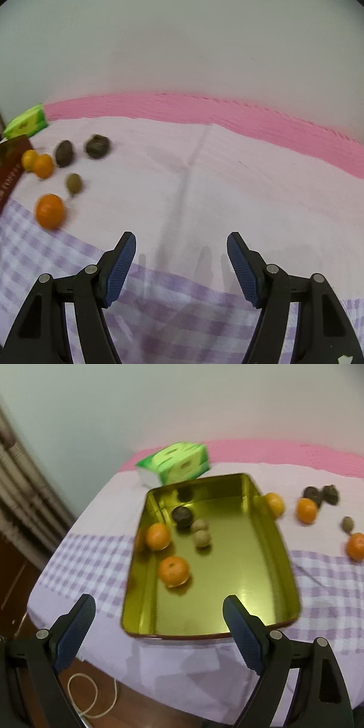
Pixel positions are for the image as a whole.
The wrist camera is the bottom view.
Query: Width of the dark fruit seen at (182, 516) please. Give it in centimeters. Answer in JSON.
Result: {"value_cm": 3.3}
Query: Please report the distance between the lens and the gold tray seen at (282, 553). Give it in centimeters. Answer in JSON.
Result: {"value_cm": 16.5}
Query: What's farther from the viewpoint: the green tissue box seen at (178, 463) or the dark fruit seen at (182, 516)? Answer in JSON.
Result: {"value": "green tissue box"}
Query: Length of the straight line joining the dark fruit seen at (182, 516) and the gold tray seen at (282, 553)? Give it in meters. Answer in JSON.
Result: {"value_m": 0.159}
